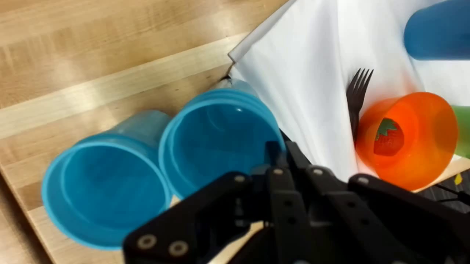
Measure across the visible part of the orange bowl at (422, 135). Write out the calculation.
True size ≈ 12.1 cm
Edge pixels: (361, 117), (453, 155)
Apparent size = sqrt((453 - 361)^2 + (155 - 117)^2) = 100 px
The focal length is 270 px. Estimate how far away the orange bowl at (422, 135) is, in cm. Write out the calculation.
Distance from the camera = focal length * true size / apparent size = 270 * 12.1 / 100 = 32.7 cm
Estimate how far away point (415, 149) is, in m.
0.365
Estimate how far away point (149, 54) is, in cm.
27.7
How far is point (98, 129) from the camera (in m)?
0.279
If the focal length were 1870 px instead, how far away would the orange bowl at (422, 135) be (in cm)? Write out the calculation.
Distance from the camera = focal length * true size / apparent size = 1870 * 12.1 / 100 = 226.3 cm
